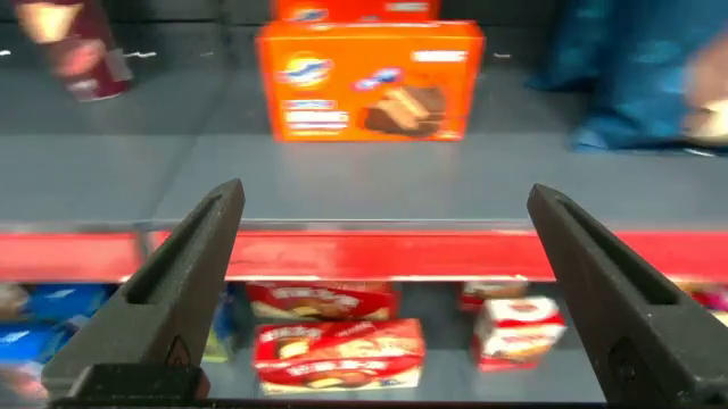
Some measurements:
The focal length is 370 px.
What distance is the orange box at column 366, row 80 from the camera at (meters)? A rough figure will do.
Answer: 0.32 m from the camera.
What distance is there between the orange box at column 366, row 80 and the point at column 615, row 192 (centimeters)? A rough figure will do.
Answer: Looks like 23 cm.
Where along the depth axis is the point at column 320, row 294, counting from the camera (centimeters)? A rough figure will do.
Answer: It's about 61 cm away.
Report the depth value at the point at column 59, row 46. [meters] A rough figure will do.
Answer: Close to 0.37 m.
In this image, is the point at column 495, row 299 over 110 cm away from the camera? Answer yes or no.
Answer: No
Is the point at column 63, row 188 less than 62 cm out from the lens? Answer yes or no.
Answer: Yes
